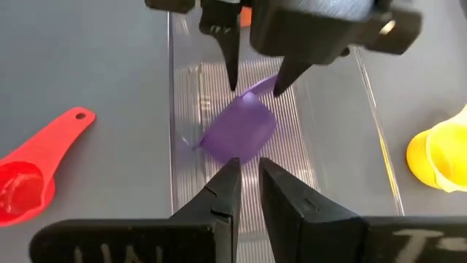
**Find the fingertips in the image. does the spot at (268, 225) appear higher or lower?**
lower

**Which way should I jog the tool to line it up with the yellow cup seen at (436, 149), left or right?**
right

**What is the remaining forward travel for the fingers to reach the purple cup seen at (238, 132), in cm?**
11.1

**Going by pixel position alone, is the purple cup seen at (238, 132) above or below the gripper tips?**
above

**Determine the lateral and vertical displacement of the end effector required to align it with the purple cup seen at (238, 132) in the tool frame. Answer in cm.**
0.5 left; 2.3 down

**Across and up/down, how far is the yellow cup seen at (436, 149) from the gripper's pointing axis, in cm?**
22.3 right; 5.8 down

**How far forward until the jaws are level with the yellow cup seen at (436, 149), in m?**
0.149

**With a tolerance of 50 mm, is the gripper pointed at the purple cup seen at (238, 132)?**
yep

